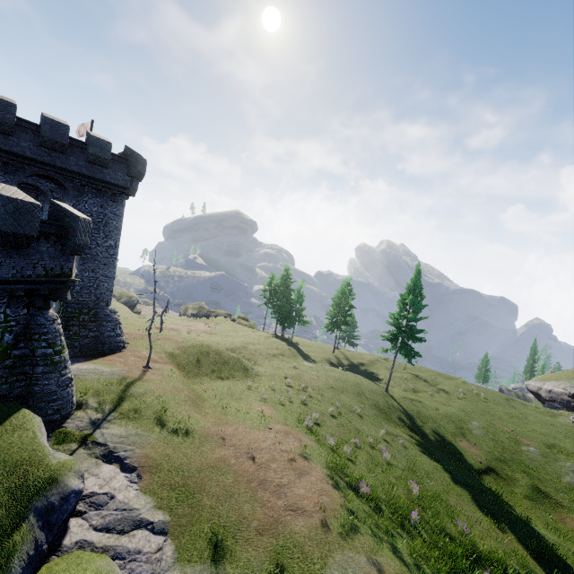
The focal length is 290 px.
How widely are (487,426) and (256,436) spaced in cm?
2884

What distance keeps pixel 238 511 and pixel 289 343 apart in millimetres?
31575

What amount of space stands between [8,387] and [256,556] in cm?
1214

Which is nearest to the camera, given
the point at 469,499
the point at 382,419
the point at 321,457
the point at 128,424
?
the point at 128,424

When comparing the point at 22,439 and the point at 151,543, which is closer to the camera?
the point at 151,543

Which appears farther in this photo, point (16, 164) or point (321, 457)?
point (16, 164)

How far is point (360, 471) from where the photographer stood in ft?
56.6

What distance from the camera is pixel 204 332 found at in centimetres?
4791

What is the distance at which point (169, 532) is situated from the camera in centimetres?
1020

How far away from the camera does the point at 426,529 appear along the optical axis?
47.1 ft

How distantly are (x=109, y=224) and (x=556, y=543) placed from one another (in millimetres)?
37968

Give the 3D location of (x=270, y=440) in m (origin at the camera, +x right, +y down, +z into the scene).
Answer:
(-0.92, 8.55, 15.95)

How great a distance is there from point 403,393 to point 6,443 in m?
36.0

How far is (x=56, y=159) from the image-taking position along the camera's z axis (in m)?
19.0

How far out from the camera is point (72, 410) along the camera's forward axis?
46.2ft

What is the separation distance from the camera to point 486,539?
52.5ft

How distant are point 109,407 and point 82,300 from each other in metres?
10.5

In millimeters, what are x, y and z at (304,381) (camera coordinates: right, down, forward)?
(1750, 9468, 28719)

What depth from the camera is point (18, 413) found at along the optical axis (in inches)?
444

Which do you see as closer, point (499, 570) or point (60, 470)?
point (60, 470)

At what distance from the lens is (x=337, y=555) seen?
9797 millimetres

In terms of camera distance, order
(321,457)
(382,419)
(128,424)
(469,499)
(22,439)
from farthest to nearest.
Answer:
(382,419), (469,499), (321,457), (128,424), (22,439)

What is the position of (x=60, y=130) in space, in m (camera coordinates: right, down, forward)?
(-14.63, -10.11, 18.55)
